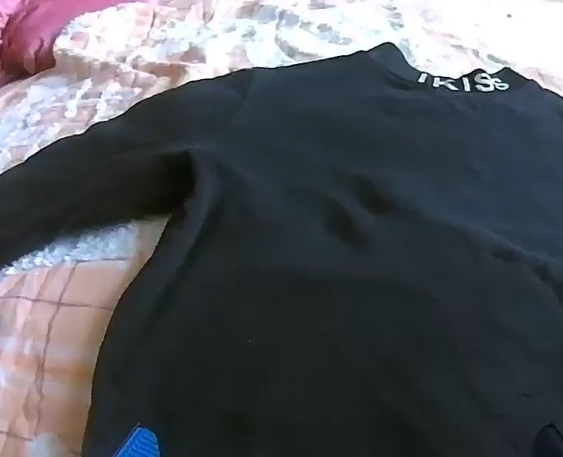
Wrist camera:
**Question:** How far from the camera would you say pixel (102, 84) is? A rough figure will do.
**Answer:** The depth is 17 inches.

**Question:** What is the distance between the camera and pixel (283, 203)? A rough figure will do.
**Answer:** Approximately 10 inches.

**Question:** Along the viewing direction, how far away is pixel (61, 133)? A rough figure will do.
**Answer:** 15 inches, roughly.

